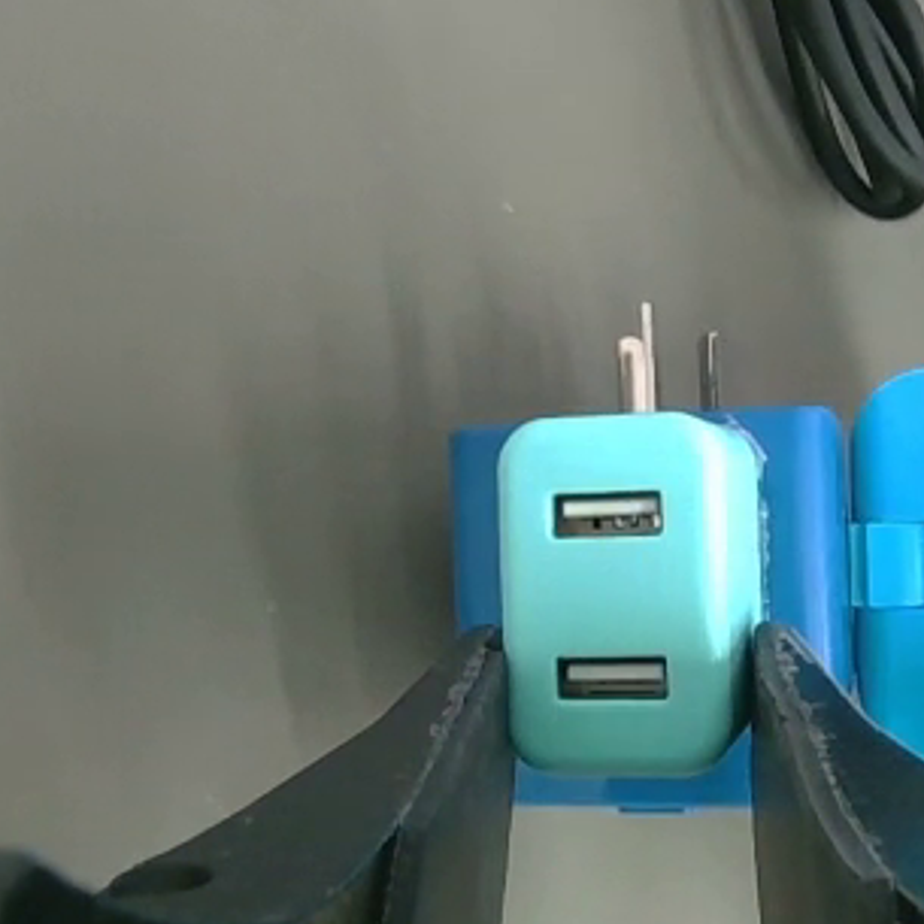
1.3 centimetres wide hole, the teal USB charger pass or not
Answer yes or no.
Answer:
No.
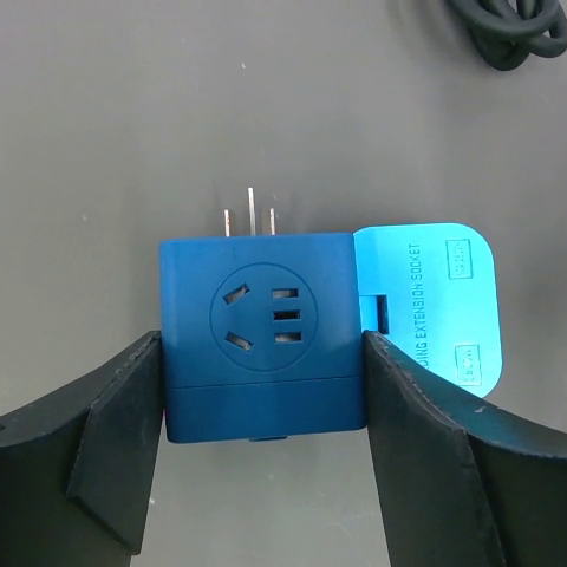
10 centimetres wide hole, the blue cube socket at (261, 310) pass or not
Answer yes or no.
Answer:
Yes.
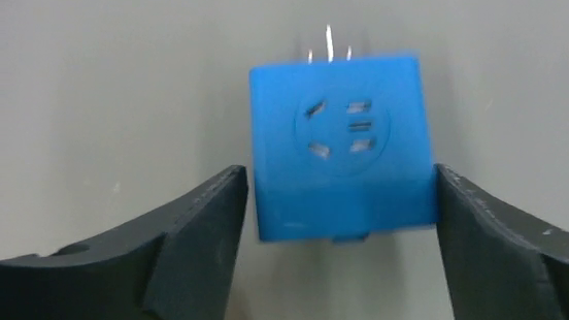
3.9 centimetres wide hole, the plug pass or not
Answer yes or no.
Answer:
No.
